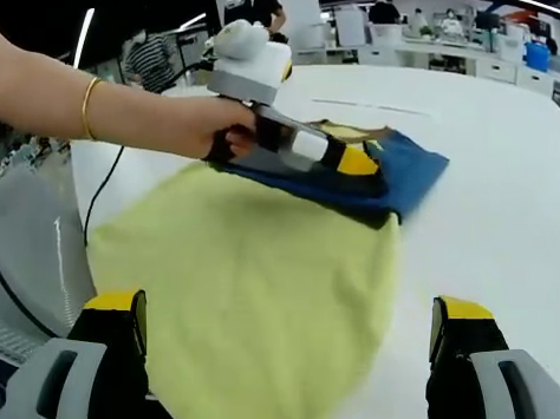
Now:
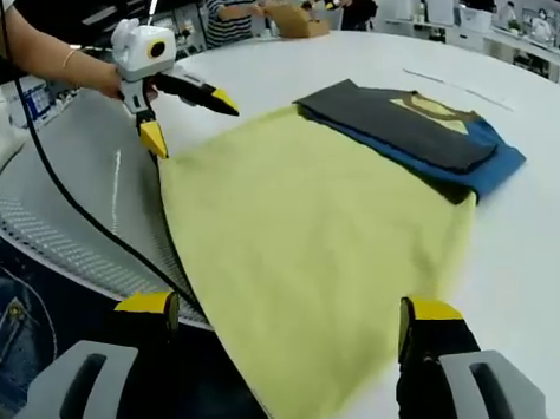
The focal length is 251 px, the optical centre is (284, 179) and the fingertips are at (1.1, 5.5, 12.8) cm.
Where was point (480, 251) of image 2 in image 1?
[412, 271]
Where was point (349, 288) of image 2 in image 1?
[277, 341]
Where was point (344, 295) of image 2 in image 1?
[273, 349]
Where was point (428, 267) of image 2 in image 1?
[356, 302]
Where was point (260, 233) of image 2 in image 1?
[184, 299]
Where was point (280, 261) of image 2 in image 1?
[207, 325]
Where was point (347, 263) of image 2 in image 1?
[271, 316]
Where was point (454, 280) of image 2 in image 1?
[386, 309]
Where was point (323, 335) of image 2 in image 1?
[262, 393]
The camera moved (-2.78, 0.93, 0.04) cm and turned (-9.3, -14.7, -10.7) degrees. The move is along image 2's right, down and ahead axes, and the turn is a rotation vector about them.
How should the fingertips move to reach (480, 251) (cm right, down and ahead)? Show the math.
Same point in image 1: (412, 271)
Lens distortion: too large to triangulate
Depth ≈ 15.2 cm
Right of the camera ≈ 15.9 cm
Down from the camera ≈ 5.9 cm
Offset = (right, down, depth) - fingertips = (15.9, 5.9, 15.2) - (1.1, 5.5, 12.8) = (14.8, 0.4, 2.4) cm
Is that point where the fingertips would close? no
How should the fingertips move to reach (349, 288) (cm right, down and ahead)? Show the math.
Same point in image 1: (277, 341)
Lens distortion: too large to triangulate
Depth ≈ 15.5 cm
Right of the camera ≈ 4.4 cm
Down from the camera ≈ 7.4 cm
Offset = (right, down, depth) - fingertips = (4.4, 7.4, 15.5) - (1.1, 5.5, 12.8) = (3.3, 1.9, 2.7) cm
Is that point where the fingertips would close? no
